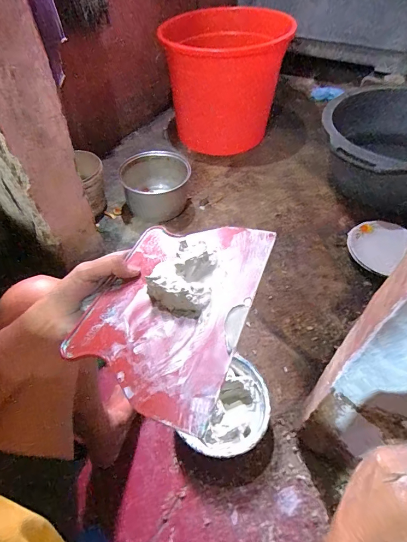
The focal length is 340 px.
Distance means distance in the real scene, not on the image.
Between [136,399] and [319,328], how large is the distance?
77.8cm

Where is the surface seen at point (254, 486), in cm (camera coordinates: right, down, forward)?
(9.2, 41.1, 70.7)

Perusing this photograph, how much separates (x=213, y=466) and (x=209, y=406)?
561 mm

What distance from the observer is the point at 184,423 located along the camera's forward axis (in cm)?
23.4

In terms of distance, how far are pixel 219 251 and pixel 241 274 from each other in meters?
0.037

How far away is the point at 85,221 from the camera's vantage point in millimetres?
881

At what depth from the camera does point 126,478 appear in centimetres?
69.5

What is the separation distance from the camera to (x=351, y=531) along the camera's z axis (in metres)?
0.299

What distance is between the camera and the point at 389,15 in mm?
1457

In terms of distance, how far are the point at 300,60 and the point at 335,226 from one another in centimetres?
102.7

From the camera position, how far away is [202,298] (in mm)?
300

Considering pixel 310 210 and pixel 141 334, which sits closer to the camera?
pixel 141 334

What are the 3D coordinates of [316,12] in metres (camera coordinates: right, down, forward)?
(0.502, -1.167, 1.509)

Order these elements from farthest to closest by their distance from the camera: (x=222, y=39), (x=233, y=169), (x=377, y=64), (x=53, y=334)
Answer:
(x=377, y=64), (x=233, y=169), (x=222, y=39), (x=53, y=334)

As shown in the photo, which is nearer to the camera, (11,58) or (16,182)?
(11,58)

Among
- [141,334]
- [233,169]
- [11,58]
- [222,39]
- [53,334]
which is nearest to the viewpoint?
[141,334]

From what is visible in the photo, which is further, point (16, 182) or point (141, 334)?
point (16, 182)

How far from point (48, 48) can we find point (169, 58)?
476 mm

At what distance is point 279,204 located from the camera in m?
1.240

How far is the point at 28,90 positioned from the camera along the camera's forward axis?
0.568 m

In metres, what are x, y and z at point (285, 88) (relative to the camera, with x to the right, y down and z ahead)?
(0.430, -0.974, 1.788)

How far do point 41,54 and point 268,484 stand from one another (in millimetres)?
908

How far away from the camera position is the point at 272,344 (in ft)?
2.919
